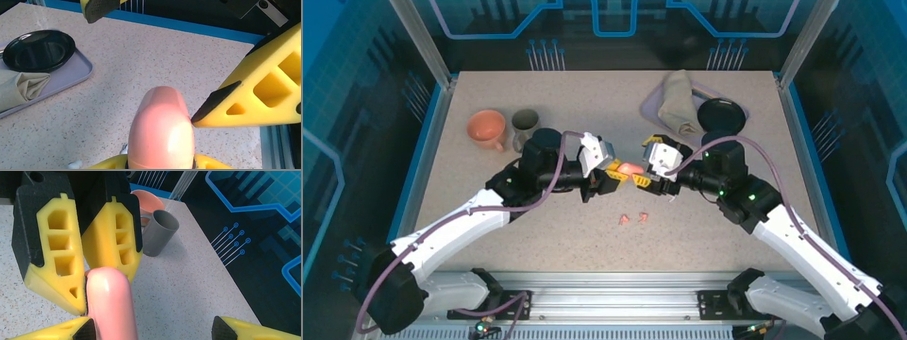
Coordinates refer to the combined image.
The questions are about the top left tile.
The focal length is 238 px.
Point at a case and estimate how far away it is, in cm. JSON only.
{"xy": [160, 150], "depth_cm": 6.6}
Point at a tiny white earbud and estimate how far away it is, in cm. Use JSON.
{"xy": [73, 166], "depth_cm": 34.3}
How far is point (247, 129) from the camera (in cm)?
42.0
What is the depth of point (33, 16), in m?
0.666
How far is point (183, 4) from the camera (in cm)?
67.0
